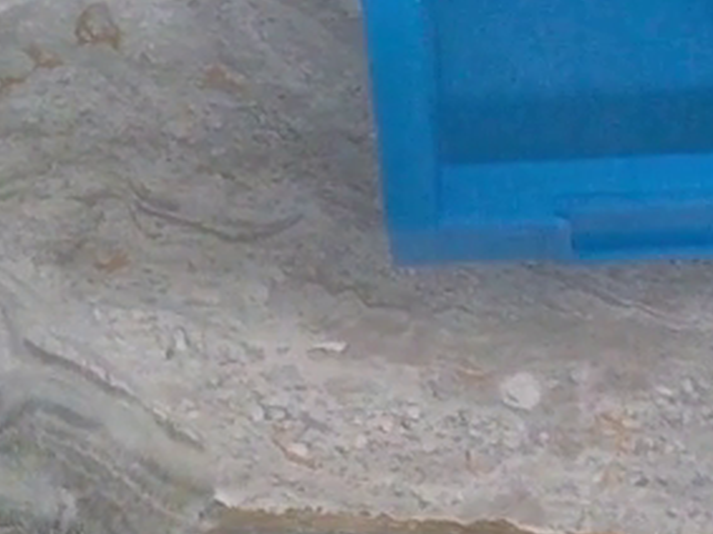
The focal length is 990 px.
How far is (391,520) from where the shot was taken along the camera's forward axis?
0.258 m

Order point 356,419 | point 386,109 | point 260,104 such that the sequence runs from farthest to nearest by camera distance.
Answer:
point 260,104 → point 356,419 → point 386,109

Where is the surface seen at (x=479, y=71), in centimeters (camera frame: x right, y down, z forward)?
(3.6, -5.7, 28.7)

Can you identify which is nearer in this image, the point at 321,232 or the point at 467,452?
the point at 467,452

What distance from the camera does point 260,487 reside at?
0.866 feet

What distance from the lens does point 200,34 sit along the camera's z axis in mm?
304

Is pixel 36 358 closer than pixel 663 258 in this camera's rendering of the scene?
No

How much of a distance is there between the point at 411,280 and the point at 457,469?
0.175 ft

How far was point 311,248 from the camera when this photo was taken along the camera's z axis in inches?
11.07

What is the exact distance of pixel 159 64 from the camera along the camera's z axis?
0.994ft

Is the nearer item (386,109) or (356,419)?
(386,109)

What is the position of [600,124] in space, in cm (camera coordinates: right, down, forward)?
(7.0, -4.1, 27.9)

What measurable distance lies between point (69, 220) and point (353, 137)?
0.278 feet

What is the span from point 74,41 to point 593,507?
20.4 cm

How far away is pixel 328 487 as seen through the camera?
0.262 metres

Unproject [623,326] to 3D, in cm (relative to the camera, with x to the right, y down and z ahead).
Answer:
(7.3, 1.6, 26.5)

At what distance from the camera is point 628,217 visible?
0.736ft

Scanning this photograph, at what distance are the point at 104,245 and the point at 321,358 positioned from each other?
2.79 inches

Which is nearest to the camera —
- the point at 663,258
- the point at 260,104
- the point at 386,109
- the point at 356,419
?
the point at 386,109

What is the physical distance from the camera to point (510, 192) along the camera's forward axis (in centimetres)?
22.1

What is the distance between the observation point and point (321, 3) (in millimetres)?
303

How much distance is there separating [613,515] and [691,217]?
8.1 centimetres

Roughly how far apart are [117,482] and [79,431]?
18mm
